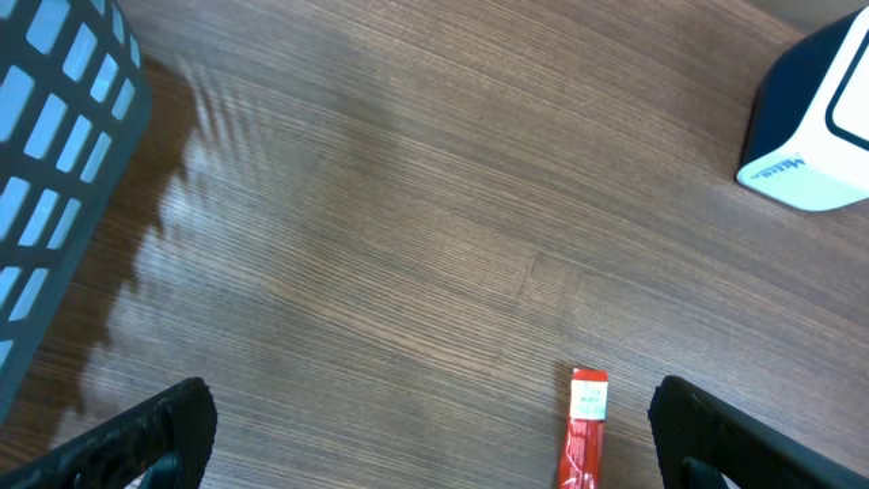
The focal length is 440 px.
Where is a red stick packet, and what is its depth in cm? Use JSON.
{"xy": [584, 440], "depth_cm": 30.4}
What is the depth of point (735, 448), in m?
0.070
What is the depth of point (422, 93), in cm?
31.9
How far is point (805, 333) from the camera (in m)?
0.352
